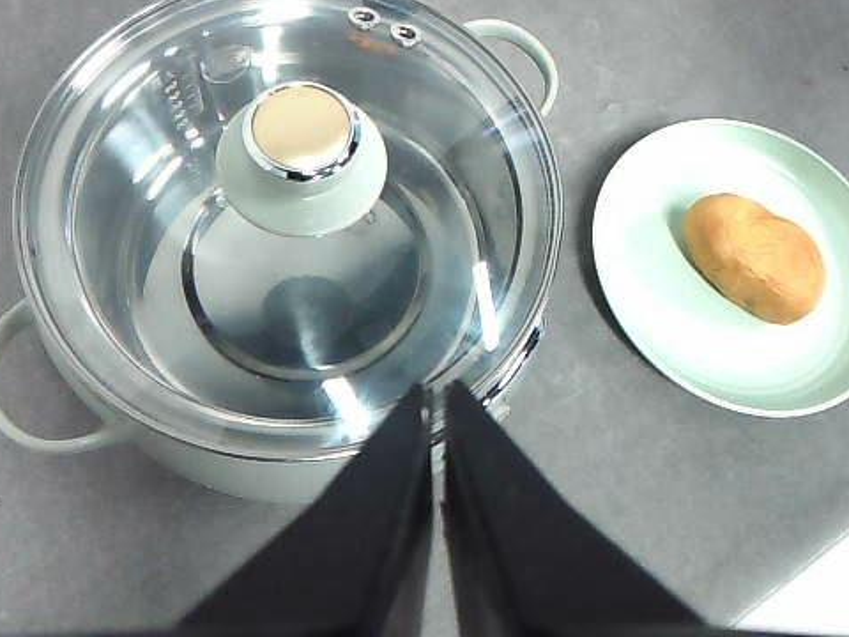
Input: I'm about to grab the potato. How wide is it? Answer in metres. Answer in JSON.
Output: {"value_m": 0.058}
